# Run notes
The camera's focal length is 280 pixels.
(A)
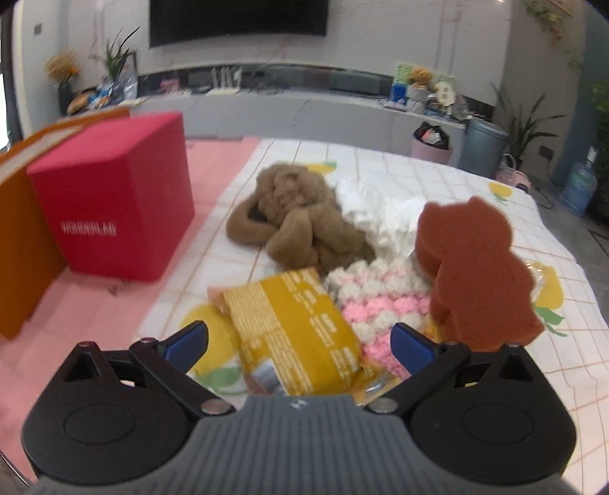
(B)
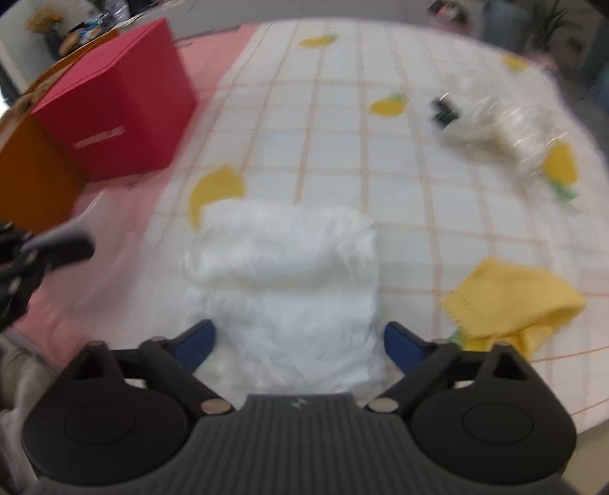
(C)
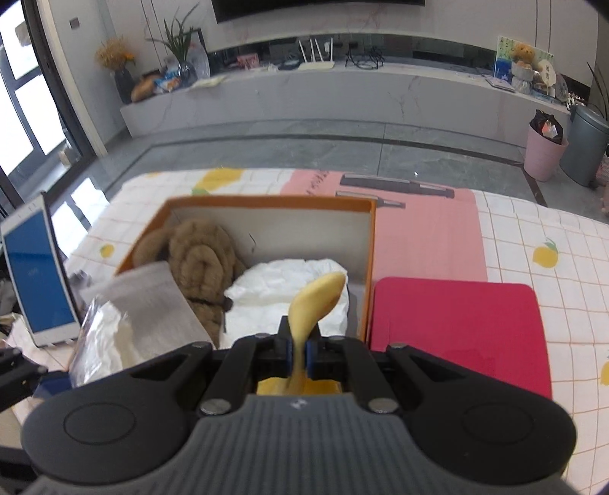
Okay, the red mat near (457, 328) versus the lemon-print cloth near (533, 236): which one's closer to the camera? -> the red mat
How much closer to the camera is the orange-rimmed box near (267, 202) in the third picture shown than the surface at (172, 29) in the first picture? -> 1.00 m
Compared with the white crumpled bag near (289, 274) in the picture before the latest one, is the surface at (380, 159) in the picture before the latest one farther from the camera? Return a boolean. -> true
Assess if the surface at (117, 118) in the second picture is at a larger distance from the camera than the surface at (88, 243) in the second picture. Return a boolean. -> true
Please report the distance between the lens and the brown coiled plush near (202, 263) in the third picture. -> about 0.25 m
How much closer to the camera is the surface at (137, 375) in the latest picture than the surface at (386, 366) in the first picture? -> 0.08 m
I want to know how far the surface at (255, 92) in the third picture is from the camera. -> about 1.44 m
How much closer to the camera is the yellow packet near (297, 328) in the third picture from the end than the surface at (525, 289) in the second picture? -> 0.02 m
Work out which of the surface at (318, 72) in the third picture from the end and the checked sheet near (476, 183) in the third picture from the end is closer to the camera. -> the checked sheet near (476, 183) in the third picture from the end
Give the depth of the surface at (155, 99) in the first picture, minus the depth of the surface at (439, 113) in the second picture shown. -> 1.28 m
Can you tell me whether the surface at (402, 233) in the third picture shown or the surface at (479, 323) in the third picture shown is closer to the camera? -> the surface at (479, 323) in the third picture shown
